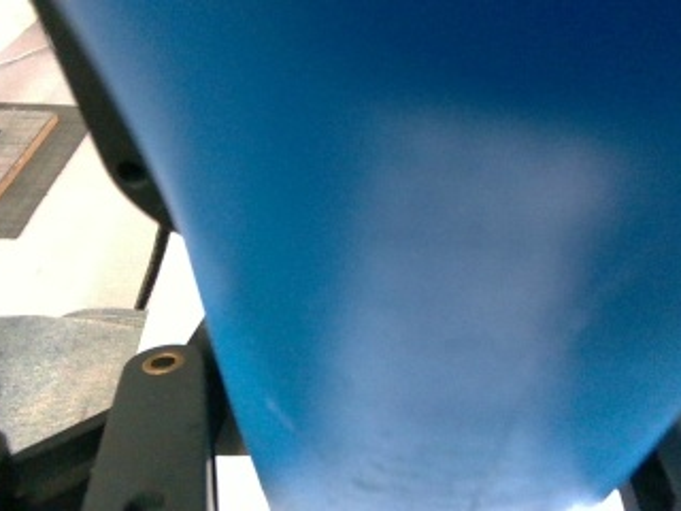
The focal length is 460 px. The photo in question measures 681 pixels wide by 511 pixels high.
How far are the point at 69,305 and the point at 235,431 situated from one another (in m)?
1.059

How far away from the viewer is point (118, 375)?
322 millimetres

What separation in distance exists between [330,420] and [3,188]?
56.79 inches

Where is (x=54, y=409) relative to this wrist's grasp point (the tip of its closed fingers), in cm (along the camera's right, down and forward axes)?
(-19.7, 9.4, 19.1)

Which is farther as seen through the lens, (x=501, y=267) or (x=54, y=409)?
(x=54, y=409)

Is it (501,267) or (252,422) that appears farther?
(252,422)

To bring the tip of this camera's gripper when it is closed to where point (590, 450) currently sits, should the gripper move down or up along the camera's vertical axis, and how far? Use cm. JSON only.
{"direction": "down", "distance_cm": 2.2}

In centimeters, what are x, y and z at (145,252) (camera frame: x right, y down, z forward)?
(-45.2, -0.7, 108.4)

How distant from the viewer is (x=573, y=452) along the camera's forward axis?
0.218 feet

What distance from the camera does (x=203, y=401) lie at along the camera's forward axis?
0.069 metres

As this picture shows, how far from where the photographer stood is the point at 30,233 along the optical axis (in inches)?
43.76

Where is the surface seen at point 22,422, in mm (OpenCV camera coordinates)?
(-201, 105, 294)

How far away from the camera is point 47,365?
318mm

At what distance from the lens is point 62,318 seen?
36.2cm

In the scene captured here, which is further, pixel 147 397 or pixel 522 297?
pixel 147 397

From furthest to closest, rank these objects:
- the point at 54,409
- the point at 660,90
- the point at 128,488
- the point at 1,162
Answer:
the point at 1,162, the point at 54,409, the point at 128,488, the point at 660,90

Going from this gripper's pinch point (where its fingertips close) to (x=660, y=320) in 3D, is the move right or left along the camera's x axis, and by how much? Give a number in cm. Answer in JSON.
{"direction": "right", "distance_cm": 2.1}

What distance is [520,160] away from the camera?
36mm

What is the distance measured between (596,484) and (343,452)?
0.042 m

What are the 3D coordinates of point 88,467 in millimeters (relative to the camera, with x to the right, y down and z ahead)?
(-38, 32, 71)

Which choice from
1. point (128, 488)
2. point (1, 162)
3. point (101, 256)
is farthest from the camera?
point (1, 162)

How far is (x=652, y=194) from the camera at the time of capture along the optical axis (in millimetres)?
38

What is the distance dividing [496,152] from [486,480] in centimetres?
5.9

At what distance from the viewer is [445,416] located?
0.198 ft

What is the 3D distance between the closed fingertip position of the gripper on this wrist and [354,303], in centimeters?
6.5

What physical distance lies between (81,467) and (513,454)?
0.064 meters

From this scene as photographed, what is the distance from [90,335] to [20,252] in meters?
0.916
